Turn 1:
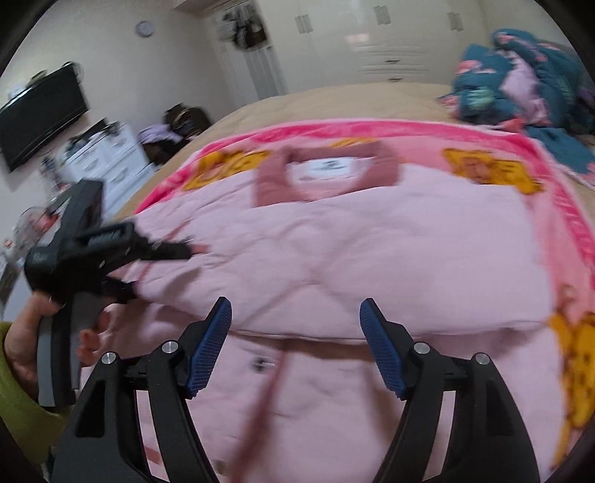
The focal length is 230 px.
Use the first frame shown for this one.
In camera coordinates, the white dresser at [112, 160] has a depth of 1068 mm.
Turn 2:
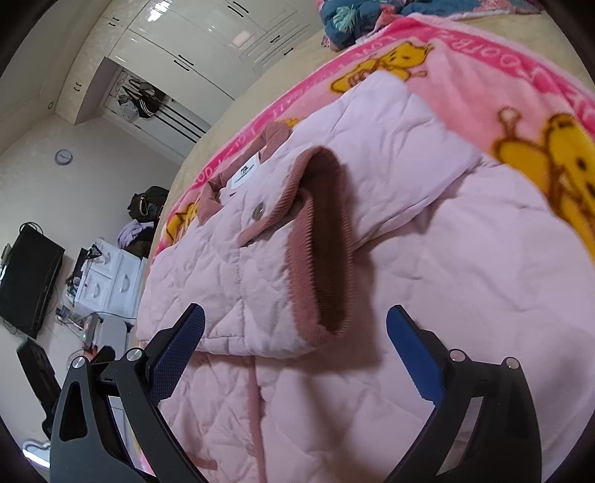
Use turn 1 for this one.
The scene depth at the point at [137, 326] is 215 mm.
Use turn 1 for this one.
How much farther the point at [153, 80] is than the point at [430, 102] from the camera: 808 mm.
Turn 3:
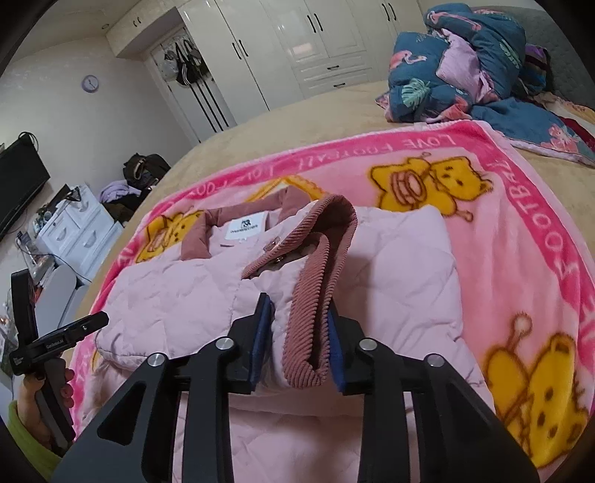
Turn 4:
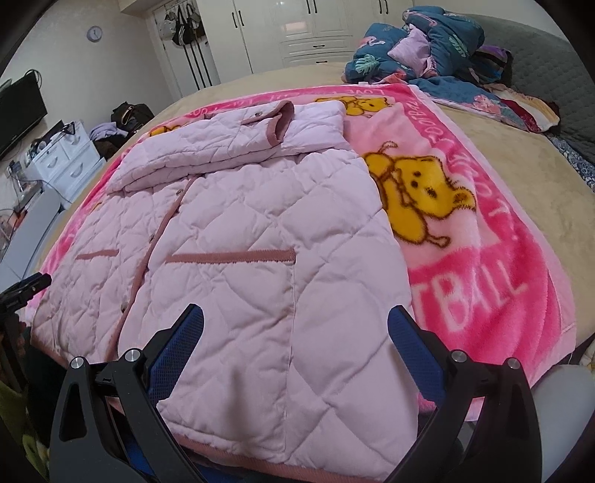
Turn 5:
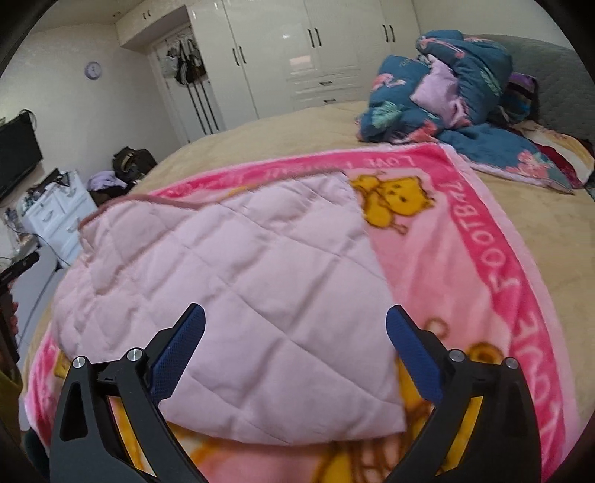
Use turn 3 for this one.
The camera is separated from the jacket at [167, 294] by 239 mm.
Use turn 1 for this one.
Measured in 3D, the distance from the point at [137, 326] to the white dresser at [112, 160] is 1485 mm.
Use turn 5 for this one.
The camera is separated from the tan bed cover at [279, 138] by 927 mm.
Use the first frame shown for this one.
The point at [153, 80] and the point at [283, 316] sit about 2594 mm from each other.
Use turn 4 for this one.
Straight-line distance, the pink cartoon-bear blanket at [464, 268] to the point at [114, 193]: 614 mm.
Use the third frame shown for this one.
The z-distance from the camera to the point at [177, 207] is 576 mm.
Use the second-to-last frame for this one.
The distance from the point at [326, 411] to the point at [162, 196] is 362 mm.
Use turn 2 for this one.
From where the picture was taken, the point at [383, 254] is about 149 mm away.
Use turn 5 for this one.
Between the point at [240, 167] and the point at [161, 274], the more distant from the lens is the point at [240, 167].
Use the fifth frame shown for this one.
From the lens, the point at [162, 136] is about 2527 mm away.
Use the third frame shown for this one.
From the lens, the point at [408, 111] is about 516 mm away.
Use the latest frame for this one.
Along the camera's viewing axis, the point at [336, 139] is 746 mm out.
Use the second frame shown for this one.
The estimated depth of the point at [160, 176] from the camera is 2615 mm.
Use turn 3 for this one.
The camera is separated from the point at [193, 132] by 2864 mm.
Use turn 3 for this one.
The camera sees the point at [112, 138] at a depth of 1599 mm.
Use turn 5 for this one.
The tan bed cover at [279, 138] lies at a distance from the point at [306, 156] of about 402 mm.
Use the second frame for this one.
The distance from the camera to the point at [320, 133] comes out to 221 mm.
